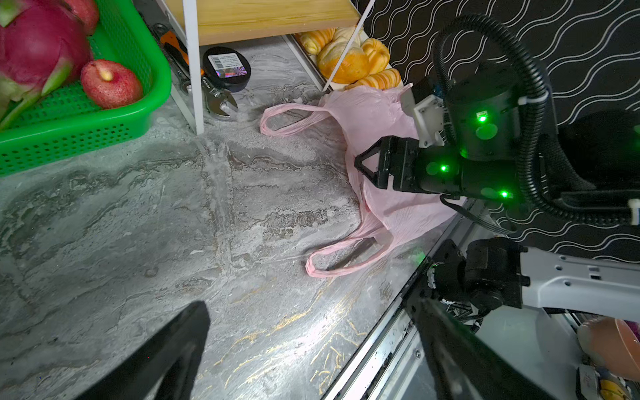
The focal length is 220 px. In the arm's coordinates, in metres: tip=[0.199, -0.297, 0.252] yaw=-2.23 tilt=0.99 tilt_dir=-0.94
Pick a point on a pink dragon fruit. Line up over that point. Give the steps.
Pink dragon fruit: at (54, 42)
Where the gripper would land: (240, 312)
Error right in the picture ≈ -0.248 m
Error up in the picture ≈ 0.255 m
Picture right, in the arm's axes = (cos(yaw), sin(yaw)) = (cos(-2.23), sin(-2.23)) = (-0.612, -0.790)
Picture up, in the arm's axes = (-sin(yaw), cos(yaw)) = (0.790, -0.612)
Move = error right · picture right + error up · picture up = -0.248 · (-0.612, -0.790) + 0.255 · (0.790, -0.612) = (0.353, 0.040) m
Target = tip + move = (0.199, -0.297) + (0.353, 0.040) = (0.552, -0.257) m
Length of the move = √(0.353² + 0.040²) = 0.355 m
Lined up to begin with (within 0.02 m)? 0.355 ≥ 0.02, so no
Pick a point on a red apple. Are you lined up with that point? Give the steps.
Red apple: at (112, 86)
Where the gripper would land: (240, 312)
Error right in the picture ≈ -0.194 m
Error up in the picture ≈ 0.234 m
Picture right, in the arm's axes = (cos(yaw), sin(yaw)) = (cos(-2.23), sin(-2.23)) = (-0.612, -0.790)
Picture up, in the arm's axes = (-sin(yaw), cos(yaw)) = (0.790, -0.612)
Move = error right · picture right + error up · picture up = -0.194 · (-0.612, -0.790) + 0.234 · (0.790, -0.612) = (0.304, 0.010) m
Target = tip + move = (0.199, -0.297) + (0.304, 0.010) = (0.503, -0.287) m
Length of the move = √(0.304² + 0.010²) = 0.304 m
Lined up (within 0.02 m)? 0.304 ≥ 0.02, so no
